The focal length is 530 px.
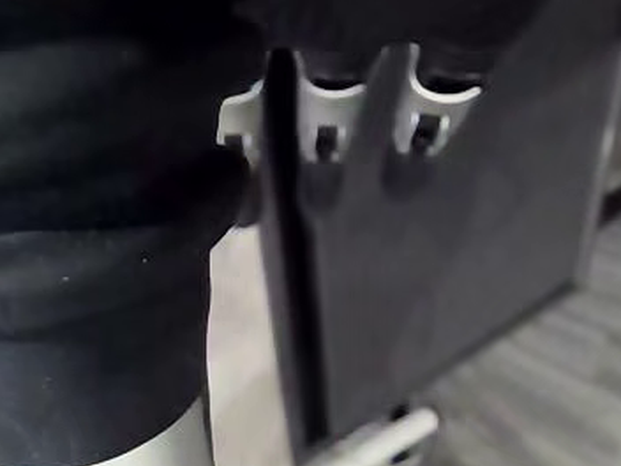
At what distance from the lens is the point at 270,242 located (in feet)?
1.146

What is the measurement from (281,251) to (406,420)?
3.444ft

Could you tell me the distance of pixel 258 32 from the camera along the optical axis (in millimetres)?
63

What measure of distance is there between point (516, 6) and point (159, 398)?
75mm

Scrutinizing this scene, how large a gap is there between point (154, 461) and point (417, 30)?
0.073 metres

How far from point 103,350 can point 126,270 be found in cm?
1.2

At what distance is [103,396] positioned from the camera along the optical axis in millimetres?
68

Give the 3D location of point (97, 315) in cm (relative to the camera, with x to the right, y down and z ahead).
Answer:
(-2.5, 1.0, 6.1)

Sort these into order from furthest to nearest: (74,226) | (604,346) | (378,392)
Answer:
(604,346) > (378,392) > (74,226)

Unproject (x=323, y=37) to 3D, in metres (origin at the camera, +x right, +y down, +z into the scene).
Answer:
(0.002, -0.026, 0.075)

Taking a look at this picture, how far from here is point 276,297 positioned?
368mm

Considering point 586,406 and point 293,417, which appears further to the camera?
point 586,406

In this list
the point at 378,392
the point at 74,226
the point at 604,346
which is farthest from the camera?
the point at 604,346

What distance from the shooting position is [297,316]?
38.0cm

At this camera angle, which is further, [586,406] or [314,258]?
[586,406]

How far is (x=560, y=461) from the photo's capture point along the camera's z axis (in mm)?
1073

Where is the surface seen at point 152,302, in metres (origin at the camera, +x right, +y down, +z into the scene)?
(-0.020, 0.009, 0.065)

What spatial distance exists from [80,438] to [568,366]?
3.478ft

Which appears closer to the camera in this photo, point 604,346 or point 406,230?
point 406,230

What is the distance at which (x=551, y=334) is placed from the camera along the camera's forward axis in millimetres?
989

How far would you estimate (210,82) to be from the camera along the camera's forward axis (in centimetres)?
5.8

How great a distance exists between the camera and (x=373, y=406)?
467 millimetres
